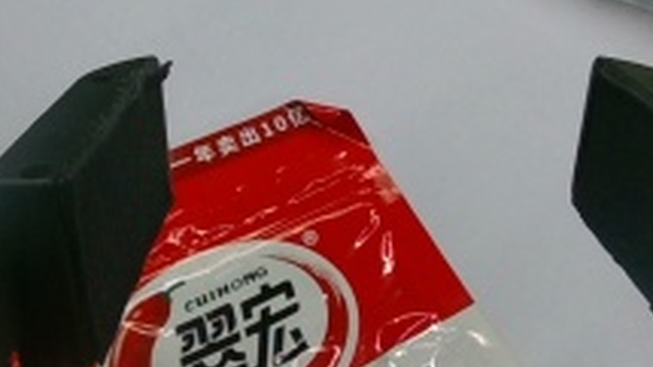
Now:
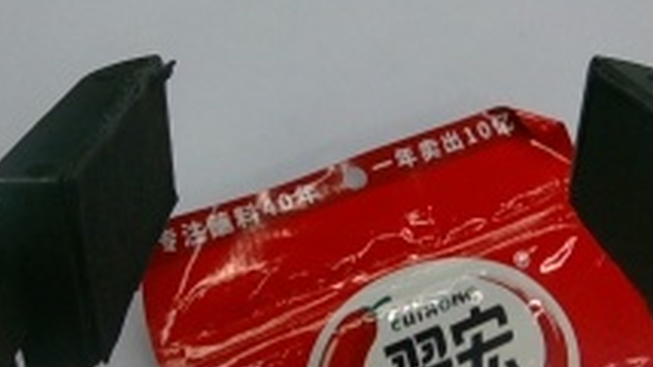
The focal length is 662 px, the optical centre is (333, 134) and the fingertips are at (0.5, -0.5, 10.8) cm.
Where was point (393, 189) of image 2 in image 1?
[191, 183]
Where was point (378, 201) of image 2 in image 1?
[177, 195]
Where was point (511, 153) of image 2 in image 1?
[307, 143]
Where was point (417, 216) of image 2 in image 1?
[214, 206]
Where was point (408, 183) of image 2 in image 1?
[206, 177]
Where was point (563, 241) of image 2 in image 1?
[352, 219]
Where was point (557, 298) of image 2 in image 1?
[343, 271]
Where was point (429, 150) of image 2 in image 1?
[227, 145]
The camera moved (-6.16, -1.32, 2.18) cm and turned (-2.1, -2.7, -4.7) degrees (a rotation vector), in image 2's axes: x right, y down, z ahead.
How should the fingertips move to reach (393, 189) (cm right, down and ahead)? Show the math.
In image 1: (191, 183)
Lens distortion: small
With the camera's turn undone = (191, 183) rotated by (2.1, 2.7, 4.7) degrees = (221, 148)
Shift in x = 221 - 393 = -172 px
Pixels from centre = 221 - 333 = -112 px
Depth = (focal length · move right - pixels from centre · move ahead) / shift = (662 · (-6.16) - (-112) · 2.18) / (-172) = (-4077.92 - (-244.16)) / (-172) = -3833.76 / (-172) = 22.3 cm
Right of the camera = (x - centre x) · depth / focal length = (393 - 333) · 22.3 / 662 = 2.0 cm
Down from the camera = (y - centre y) · depth / focal length = (189 - 134) · 22.3 / 662 = 1.9 cm
From the fingertips = (right, down, depth) - fingertips = (2.0, 1.9, 22.3) - (0.5, -0.5, 10.8) = (1.5, 2.4, 11.5) cm
Would closing now pinch that exact spot? no
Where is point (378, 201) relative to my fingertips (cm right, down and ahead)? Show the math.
In image 1: (177, 195)
Lens distortion: small
With the camera's turn undone = (177, 195) rotated by (2.1, 2.7, 4.7) degrees = (206, 159)
Shift in x = 206 - 378 = -172 px
Pixels from centre = 206 - 333 = -127 px
Depth = (focal length · move right - pixels from centre · move ahead) / shift = (662 · (-6.16) - (-127) · 2.18) / (-172) = (-4077.92 - (-276.86)) / (-172) = -3801.06 / (-172) = 22.1 cm
Right of the camera = (x - centre x) · depth / focal length = (378 - 333) · 22.1 / 662 = 1.5 cm
Down from the camera = (y - centre y) · depth / focal length = (201 - 134) · 22.1 / 662 = 2.2 cm
From the fingertips = (right, down, depth) - fingertips = (1.5, 2.2, 22.1) - (0.5, -0.5, 10.8) = (1.0, 2.7, 11.3) cm
Would closing now pinch that exact spot? no
